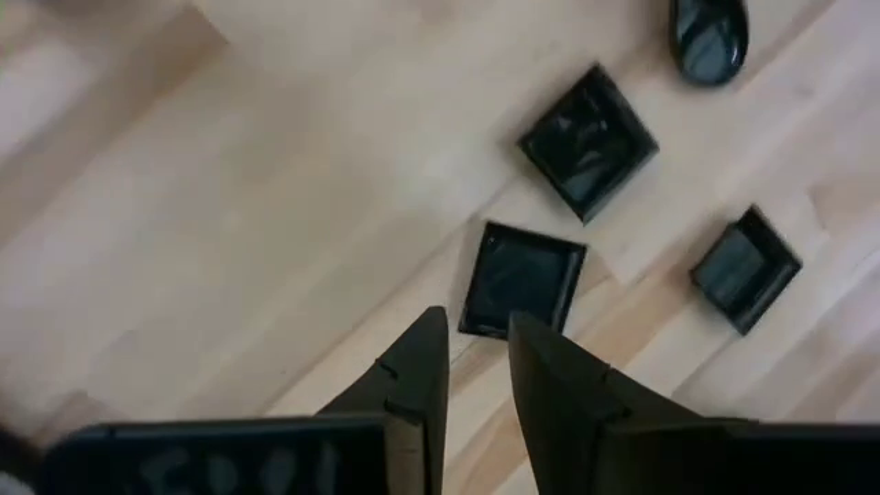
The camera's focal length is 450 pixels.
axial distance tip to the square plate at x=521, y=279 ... 132 millimetres
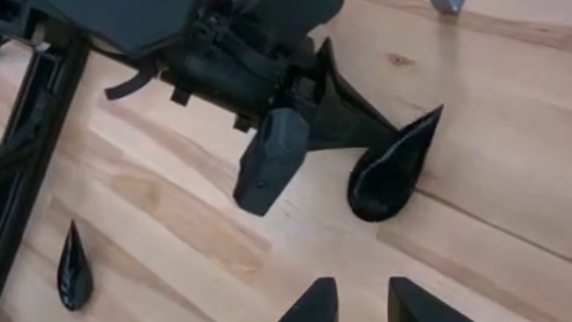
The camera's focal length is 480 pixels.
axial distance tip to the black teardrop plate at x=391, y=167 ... 238 millimetres
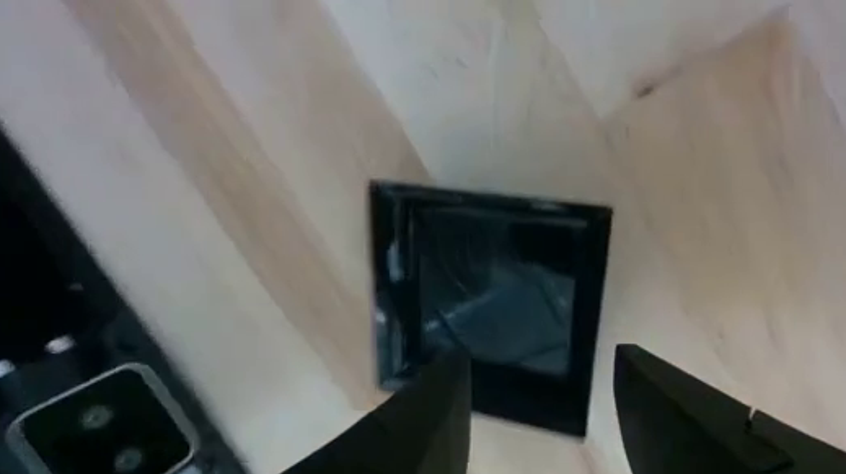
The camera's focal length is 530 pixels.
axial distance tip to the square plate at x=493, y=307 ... 39 millimetres
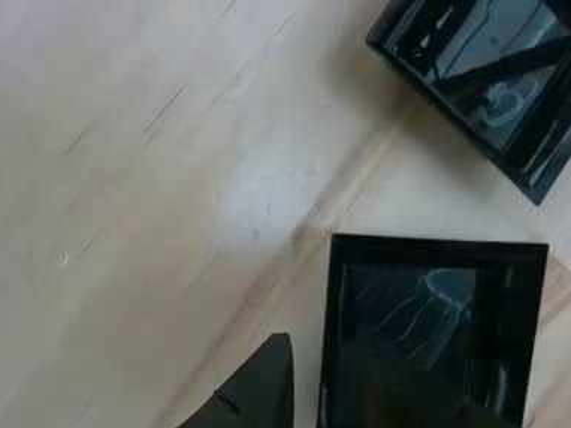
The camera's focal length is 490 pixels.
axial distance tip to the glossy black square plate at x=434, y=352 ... 22 millimetres
